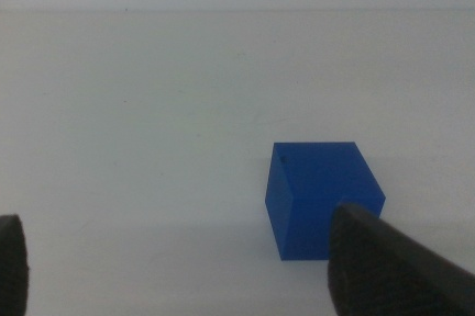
1. Would you agree or disagree with calling it a mistake to say the blue cube @ 321,178 is left of the gripper from the camera's view?
agree
2. Would you agree or disagree with calling it a mistake to say the blue cube @ 321,178 is left of the gripper from the camera's view?
agree
